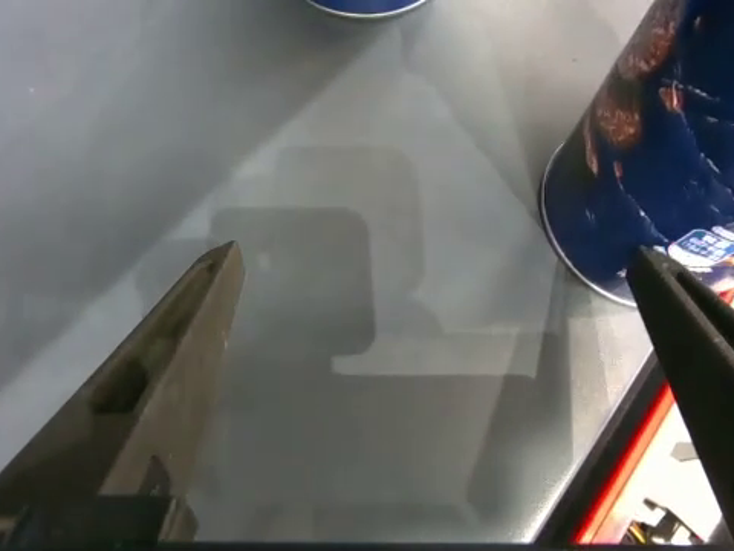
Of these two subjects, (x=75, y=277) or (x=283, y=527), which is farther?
(x=75, y=277)

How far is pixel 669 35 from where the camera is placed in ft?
0.286

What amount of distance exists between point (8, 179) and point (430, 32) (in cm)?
15.0

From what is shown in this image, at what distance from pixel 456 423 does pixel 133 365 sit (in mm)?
84

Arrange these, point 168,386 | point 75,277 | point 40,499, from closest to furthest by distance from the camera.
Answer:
point 40,499 < point 168,386 < point 75,277

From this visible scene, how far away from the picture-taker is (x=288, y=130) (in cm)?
17.1

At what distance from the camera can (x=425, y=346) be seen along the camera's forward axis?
0.144m

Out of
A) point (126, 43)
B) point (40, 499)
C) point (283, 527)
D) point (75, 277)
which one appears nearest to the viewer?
point (40, 499)

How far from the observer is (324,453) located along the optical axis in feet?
0.443

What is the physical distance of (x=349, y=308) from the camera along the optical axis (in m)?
0.149

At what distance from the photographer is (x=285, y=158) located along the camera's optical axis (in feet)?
0.548

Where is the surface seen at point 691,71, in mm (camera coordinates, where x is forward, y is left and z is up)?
(83, -56, 35)

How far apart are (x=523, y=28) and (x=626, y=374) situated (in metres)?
0.129

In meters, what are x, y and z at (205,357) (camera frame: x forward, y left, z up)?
(0.104, 0.033, -0.017)

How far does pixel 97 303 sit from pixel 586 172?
0.466ft

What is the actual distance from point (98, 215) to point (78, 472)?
0.112 meters

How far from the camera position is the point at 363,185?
16.3 centimetres

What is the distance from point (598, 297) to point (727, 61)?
82mm

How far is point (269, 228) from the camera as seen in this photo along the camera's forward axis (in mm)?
159

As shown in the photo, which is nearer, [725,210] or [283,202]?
[725,210]

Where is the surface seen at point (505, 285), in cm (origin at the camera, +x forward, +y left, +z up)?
(14.9, -4.2, -0.3)

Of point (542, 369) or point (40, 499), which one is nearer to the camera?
point (40, 499)

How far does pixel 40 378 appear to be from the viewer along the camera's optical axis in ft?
0.476
